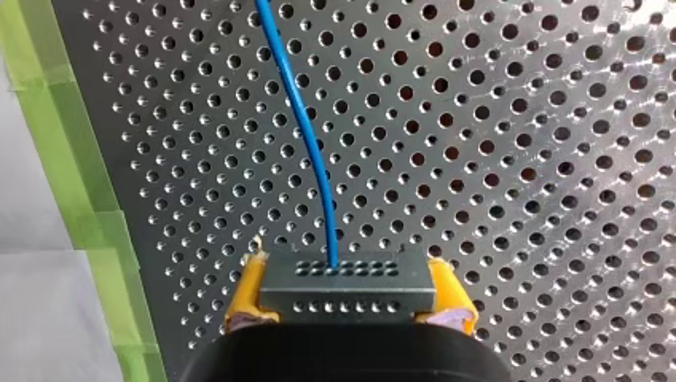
Prompt: As seen in the photo, which lies farther from the camera: the spot at <520, 362> or the spot at <43, 265>?
Response: The spot at <43, 265> is further.

Prompt: What's the camera's distance to the spot at <518, 167>?
Response: 0.280 m, roughly.

Prompt: What distance is the spot at <29, 147> from the camera at?
Response: I'd say 0.348 m.

Prompt: Find the distance between the spot at <536, 218> and the spot at <29, 147>.
Response: Looks like 0.350 m.

